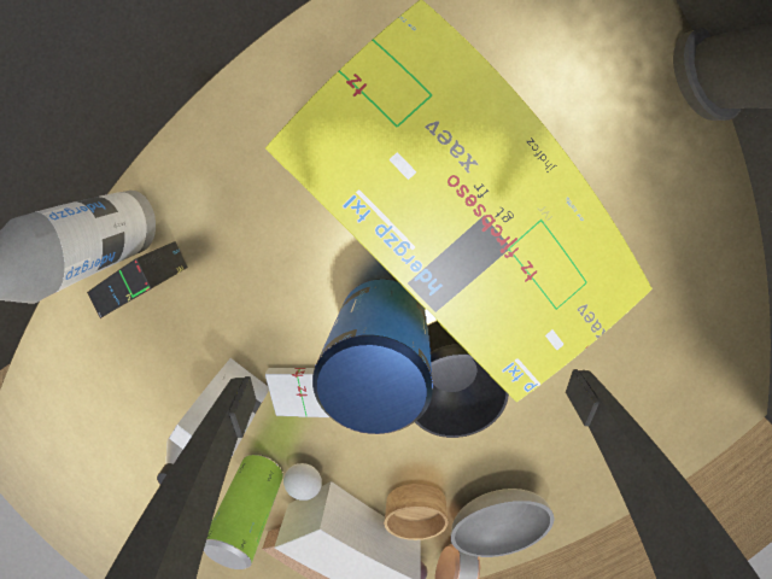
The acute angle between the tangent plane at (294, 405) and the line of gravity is 90 degrees.
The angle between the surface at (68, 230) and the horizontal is 90 degrees.
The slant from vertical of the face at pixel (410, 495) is 1 degree.
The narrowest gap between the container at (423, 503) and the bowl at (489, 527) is 7 millimetres.
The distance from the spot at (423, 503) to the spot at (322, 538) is 117 millimetres.
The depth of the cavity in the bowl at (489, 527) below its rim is 35 millimetres.
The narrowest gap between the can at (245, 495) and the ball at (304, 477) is 9 millimetres.
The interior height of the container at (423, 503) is 27 millimetres.
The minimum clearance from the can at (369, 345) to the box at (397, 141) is 16 millimetres.
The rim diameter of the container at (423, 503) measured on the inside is 67 millimetres.
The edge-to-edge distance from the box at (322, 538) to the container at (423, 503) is 15 millimetres.
